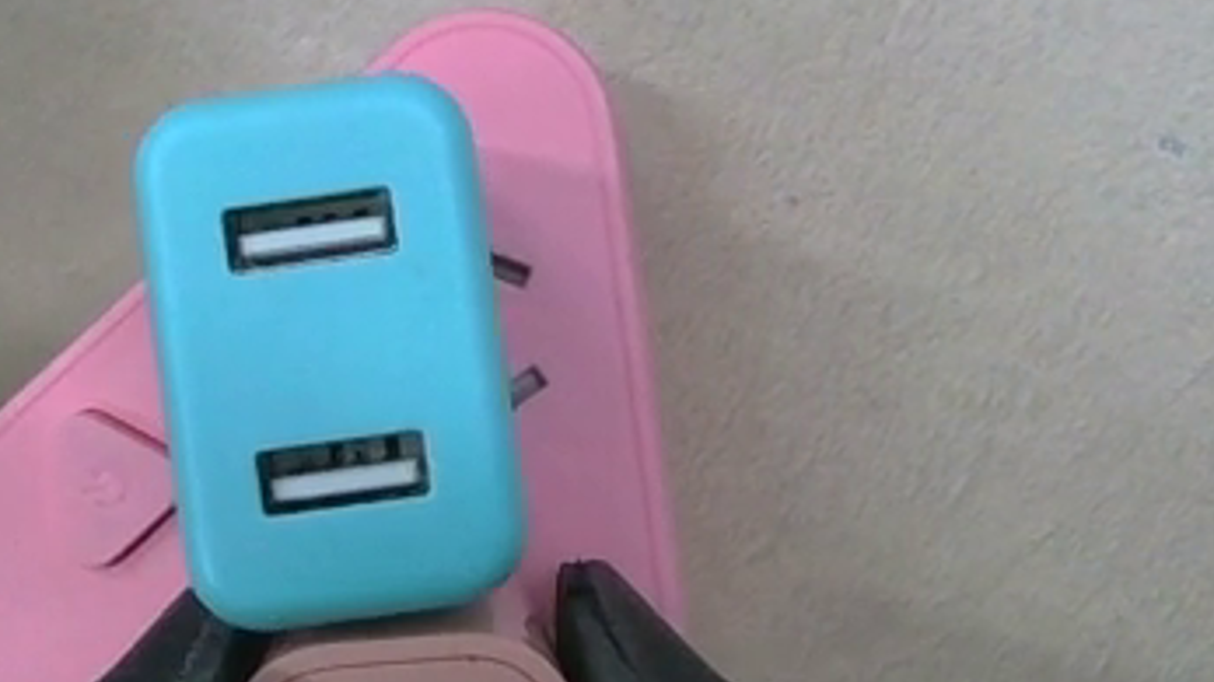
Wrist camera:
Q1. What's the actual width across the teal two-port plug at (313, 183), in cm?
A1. 2.5

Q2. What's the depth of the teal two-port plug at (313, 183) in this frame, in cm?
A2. 10.9

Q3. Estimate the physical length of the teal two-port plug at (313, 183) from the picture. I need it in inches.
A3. 1.5

